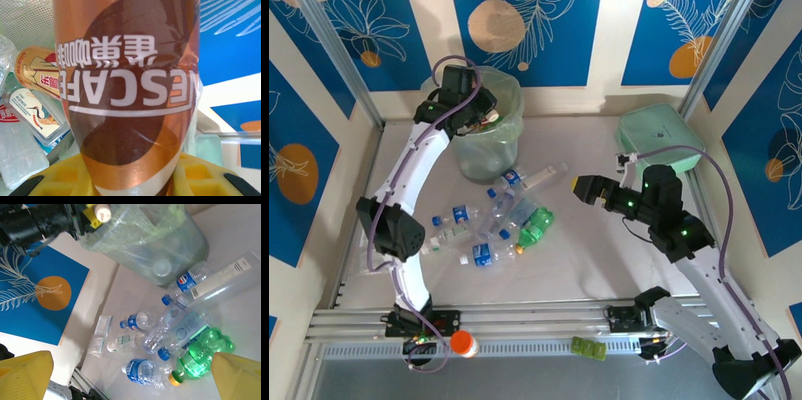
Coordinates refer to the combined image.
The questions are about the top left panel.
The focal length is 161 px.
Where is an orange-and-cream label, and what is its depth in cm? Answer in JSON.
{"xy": [34, 71], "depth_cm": 18.2}
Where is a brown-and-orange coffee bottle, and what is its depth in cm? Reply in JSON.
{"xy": [126, 102], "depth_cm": 5.4}
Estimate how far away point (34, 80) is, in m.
0.185
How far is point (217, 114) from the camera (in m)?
0.599
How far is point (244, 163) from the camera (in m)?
0.657
